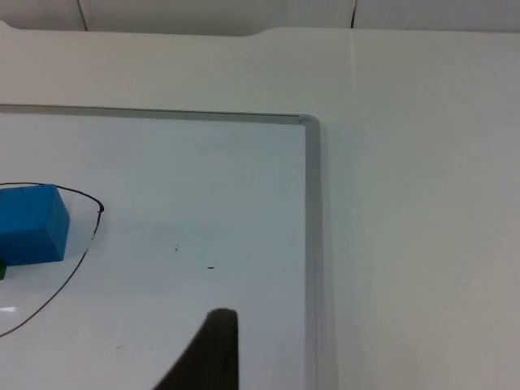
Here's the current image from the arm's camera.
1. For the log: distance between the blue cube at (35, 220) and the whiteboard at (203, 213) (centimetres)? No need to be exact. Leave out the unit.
15
